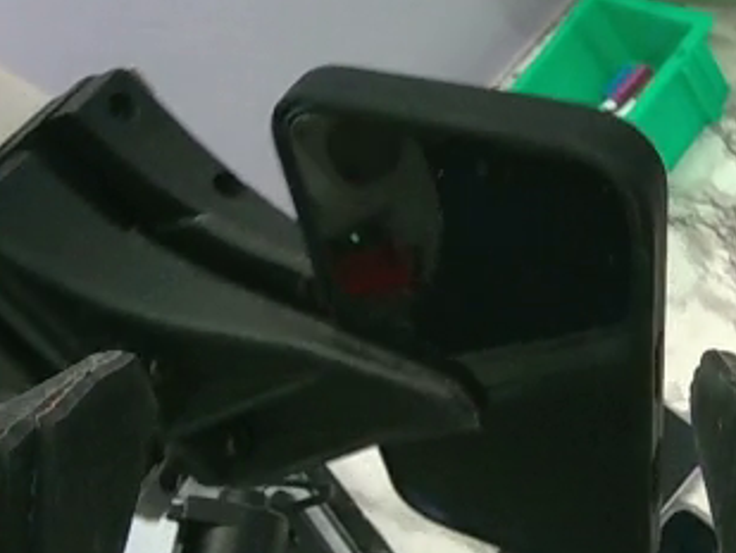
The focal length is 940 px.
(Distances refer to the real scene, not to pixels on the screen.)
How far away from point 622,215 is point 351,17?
66.5 cm

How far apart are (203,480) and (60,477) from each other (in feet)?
0.431

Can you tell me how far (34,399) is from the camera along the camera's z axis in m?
0.125

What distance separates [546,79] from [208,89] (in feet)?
0.879

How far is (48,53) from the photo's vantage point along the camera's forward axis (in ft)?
2.241

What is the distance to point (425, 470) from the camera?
239mm

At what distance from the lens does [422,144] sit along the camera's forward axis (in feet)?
0.536

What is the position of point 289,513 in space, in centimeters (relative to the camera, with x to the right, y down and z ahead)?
(-5.6, 17.4, 69.8)

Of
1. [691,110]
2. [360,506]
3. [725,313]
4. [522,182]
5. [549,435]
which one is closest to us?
[522,182]

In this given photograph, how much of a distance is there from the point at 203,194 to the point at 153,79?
0.524 metres

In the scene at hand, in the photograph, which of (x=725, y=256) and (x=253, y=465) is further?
(x=725, y=256)

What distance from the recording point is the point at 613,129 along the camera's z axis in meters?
0.150

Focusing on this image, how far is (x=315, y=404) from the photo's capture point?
22.7 centimetres

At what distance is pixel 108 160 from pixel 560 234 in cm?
12.0

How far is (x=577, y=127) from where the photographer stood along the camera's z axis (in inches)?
5.93

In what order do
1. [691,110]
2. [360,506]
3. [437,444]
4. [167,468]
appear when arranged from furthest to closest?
[360,506] > [691,110] > [167,468] > [437,444]

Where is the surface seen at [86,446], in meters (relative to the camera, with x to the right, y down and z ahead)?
(-0.037, 0.022, 0.128)

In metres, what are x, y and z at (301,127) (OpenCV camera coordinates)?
(-0.012, -0.028, 0.174)

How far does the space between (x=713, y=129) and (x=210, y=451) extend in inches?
21.08

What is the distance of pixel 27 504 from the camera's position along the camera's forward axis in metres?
0.111

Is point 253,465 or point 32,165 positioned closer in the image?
point 32,165

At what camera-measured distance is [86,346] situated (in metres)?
0.226
